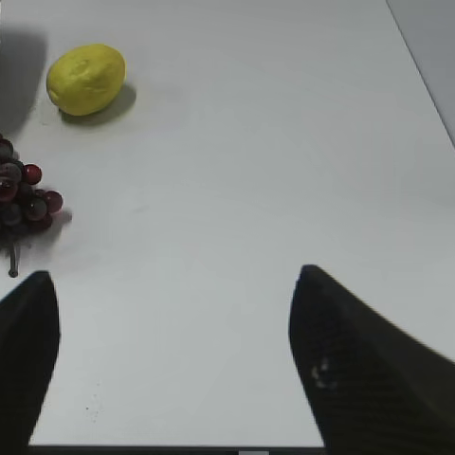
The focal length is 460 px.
Viewing the camera frame through a mirror by mistake, on which side of the gripper would the lemon seem to be, left or right?
=> right
Once the photo is flipped top to bottom, which side of the frame holds the lemon, left or right?
=> left
